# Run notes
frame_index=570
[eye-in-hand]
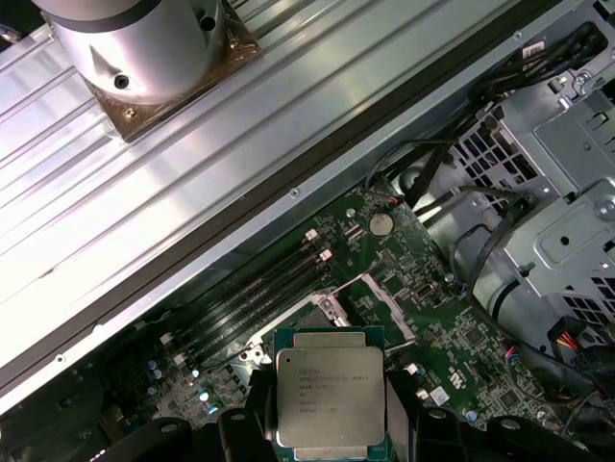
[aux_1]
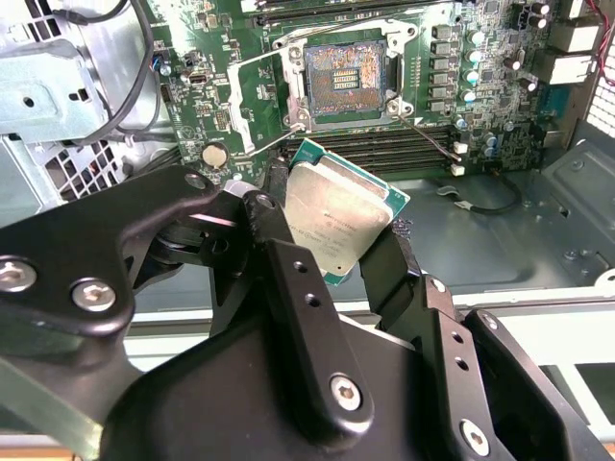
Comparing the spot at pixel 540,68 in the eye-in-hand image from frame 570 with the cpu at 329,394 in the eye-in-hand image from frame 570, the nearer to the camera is the cpu at 329,394 in the eye-in-hand image from frame 570.
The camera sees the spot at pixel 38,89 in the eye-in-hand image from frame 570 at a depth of 36 centimetres.
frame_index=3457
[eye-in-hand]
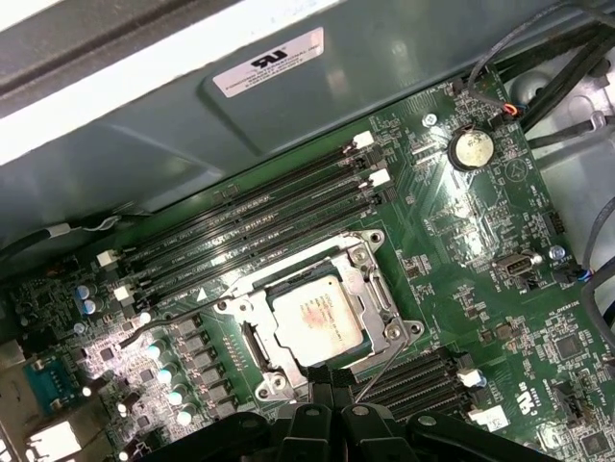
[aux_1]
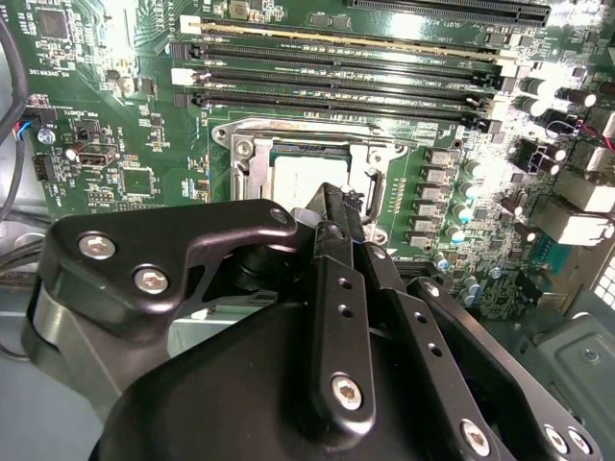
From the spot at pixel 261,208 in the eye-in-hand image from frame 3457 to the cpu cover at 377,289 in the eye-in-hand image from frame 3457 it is 8 centimetres.
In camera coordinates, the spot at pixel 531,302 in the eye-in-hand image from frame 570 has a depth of 33 centimetres.
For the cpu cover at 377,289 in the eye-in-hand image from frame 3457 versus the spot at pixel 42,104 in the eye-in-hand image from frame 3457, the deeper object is the cpu cover at 377,289 in the eye-in-hand image from frame 3457.
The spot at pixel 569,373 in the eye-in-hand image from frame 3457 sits 21 centimetres from the camera.
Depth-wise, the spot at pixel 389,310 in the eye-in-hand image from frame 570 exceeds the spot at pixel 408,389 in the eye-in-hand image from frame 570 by 19 centimetres.
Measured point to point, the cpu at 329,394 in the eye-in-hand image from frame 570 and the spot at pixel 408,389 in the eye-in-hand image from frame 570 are 3 centimetres apart.
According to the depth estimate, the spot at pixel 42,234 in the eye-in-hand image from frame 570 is 34 centimetres from the camera.
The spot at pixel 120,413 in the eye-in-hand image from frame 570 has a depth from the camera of 30 centimetres.
